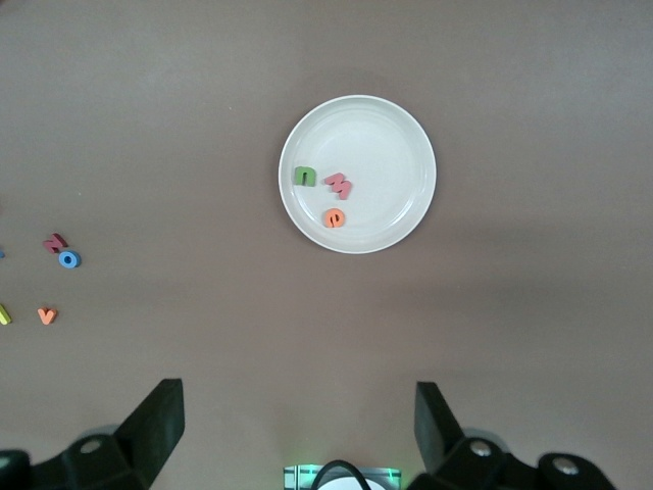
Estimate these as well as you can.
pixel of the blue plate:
can't see any blue plate
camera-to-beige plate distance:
50.8 centimeters
